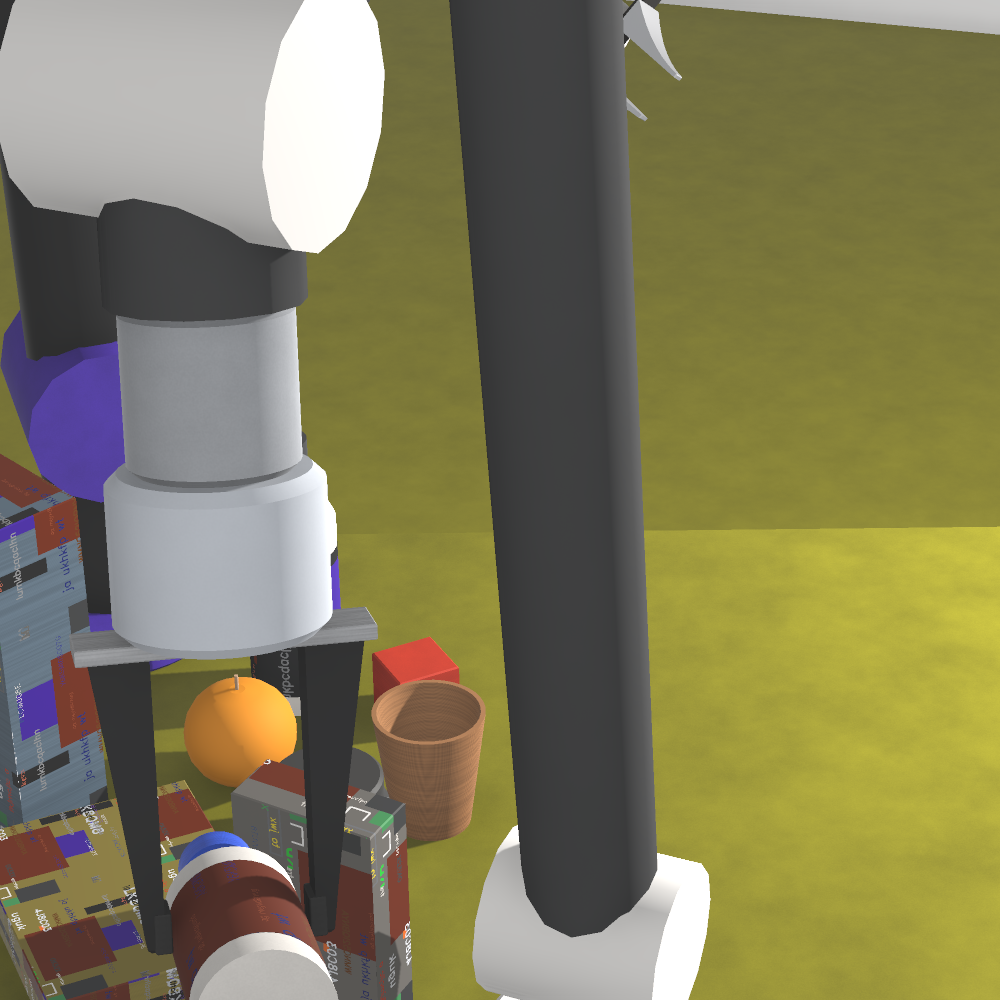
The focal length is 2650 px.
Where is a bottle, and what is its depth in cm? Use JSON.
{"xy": [241, 927], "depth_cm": 92.7}
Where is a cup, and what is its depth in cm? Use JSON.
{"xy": [431, 753], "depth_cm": 159.8}
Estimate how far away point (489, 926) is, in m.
1.374
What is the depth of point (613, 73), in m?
1.081
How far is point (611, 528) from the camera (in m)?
1.207
